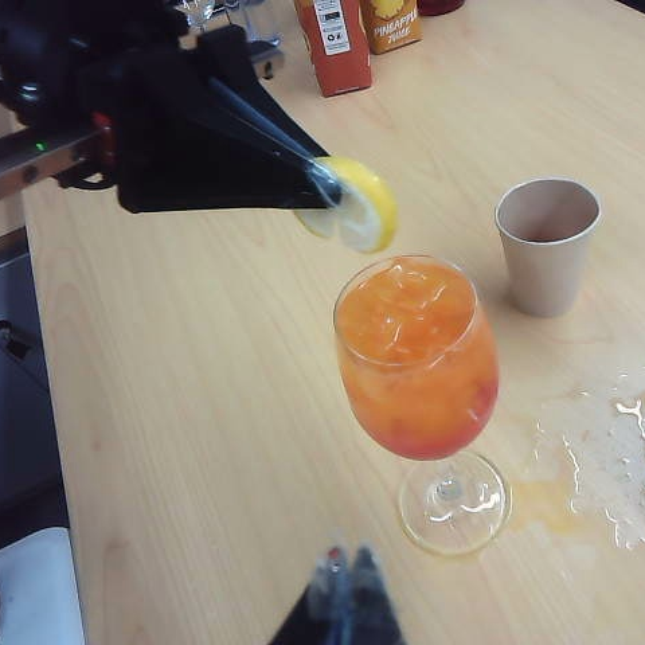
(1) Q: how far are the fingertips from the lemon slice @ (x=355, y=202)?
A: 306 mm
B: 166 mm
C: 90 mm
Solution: B
